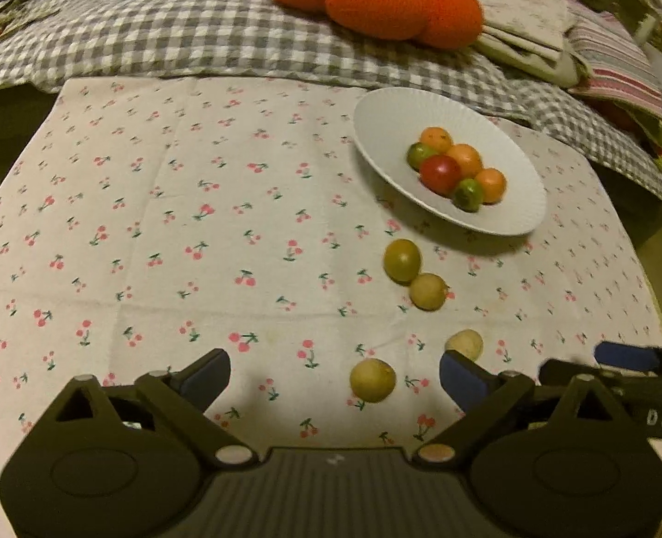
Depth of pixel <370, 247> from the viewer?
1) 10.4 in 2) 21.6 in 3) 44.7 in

1

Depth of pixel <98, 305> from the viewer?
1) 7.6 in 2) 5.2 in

1

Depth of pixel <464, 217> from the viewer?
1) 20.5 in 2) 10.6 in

2

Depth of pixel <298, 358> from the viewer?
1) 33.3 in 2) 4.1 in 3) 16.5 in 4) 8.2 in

4

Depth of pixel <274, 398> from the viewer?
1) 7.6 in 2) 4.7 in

1

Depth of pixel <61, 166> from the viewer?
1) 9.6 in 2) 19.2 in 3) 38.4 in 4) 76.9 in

1

